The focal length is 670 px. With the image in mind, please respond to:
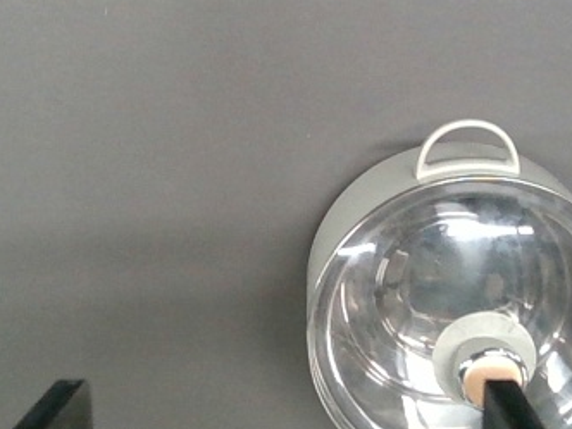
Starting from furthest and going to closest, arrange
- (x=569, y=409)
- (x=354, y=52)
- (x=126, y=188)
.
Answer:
(x=126, y=188)
(x=354, y=52)
(x=569, y=409)

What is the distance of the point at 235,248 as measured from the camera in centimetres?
60.7

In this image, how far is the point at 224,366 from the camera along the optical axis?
0.64 metres

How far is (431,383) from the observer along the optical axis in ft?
1.83

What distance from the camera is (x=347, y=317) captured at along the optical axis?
1.715ft

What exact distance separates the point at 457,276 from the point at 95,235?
32.2 cm

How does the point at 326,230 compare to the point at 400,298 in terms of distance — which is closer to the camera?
the point at 326,230

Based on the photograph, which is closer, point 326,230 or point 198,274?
point 326,230

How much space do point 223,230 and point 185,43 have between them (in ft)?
0.54

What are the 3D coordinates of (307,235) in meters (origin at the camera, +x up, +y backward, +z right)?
(-0.018, -0.599, 0.020)

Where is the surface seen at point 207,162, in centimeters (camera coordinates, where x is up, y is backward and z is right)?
(4.6, -58.7, -6.8)

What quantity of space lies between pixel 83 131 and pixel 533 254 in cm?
39.4

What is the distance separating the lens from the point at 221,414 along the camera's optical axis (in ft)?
2.14

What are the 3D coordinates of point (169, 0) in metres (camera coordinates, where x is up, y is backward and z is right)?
(0.179, -0.551, -0.097)

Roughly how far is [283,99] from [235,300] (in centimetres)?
19.0

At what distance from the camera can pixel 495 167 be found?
1.488 feet

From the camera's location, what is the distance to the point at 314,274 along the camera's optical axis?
0.50 m

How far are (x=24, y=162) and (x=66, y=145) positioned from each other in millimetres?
41

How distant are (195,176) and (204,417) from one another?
0.24 metres

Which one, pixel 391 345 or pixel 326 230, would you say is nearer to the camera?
pixel 326 230

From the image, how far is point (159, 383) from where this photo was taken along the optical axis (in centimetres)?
64.8

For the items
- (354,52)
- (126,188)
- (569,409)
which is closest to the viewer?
(569,409)

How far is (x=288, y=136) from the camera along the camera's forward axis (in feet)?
1.89
